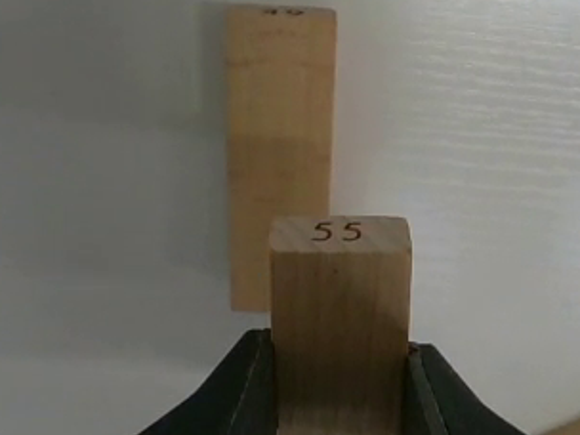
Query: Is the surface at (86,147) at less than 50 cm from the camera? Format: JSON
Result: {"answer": true}
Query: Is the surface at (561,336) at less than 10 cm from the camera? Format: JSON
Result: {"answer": false}
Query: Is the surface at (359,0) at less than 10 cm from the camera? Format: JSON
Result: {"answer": false}
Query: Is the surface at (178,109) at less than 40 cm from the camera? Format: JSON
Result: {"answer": true}
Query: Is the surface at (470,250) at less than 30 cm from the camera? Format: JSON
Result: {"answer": true}
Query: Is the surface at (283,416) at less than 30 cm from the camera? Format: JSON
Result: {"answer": true}
